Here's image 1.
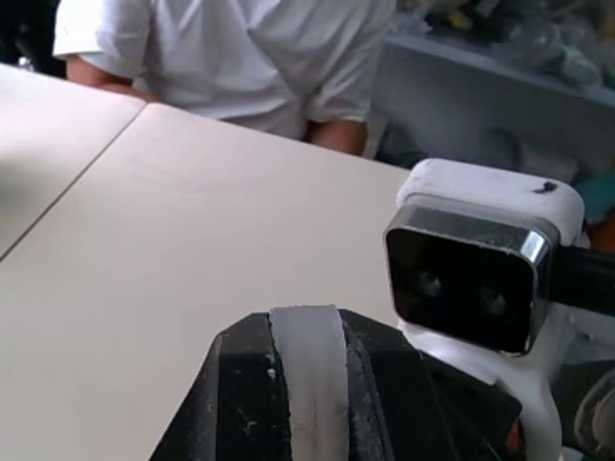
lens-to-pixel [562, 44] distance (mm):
1541
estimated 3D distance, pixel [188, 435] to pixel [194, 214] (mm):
491
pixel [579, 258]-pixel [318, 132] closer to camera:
pixel [579, 258]
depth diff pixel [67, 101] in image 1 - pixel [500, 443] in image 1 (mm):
515
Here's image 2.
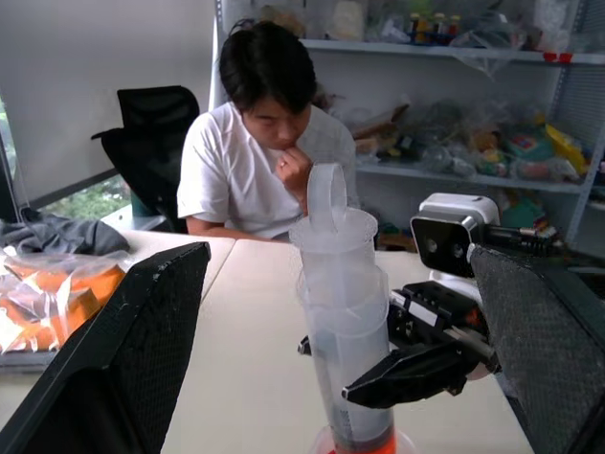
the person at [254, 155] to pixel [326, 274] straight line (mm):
794
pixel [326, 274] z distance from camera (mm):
163
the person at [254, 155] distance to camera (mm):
922
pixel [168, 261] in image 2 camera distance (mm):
80
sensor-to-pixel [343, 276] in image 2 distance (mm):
162
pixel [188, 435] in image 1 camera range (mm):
69
